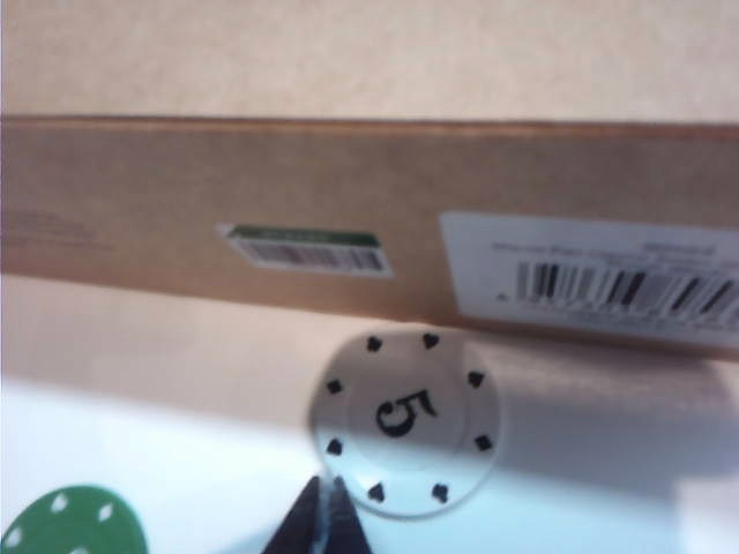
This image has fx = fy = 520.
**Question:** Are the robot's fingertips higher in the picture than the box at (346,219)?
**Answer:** No

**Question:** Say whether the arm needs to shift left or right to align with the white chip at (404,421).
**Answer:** Right

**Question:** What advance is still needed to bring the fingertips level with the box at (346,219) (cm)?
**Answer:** Approximately 0.5 cm

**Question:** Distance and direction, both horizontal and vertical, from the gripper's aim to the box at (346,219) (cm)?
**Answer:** 0.5 cm right / 5.0 cm up

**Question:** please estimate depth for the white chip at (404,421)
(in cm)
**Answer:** Approximately 10.7 cm

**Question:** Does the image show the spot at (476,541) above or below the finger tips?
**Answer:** Below

